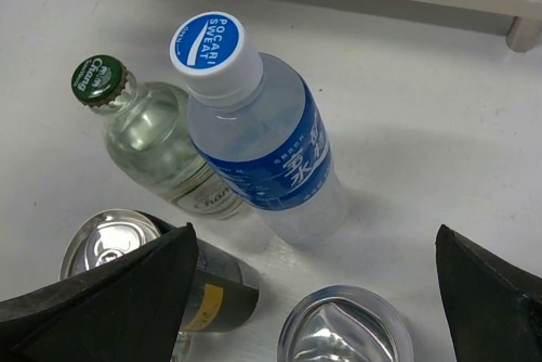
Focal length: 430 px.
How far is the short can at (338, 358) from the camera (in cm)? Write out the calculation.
True size ≈ 5.5 cm
Edge pixels: (277, 358), (413, 358)
Size in pixels = 413 − 277 = 136 px
Distance = focal length × true size / size in pixels = 430 × 5.5 / 136 = 17.4 cm
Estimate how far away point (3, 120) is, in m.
0.418
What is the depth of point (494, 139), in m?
0.346
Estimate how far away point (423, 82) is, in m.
0.371
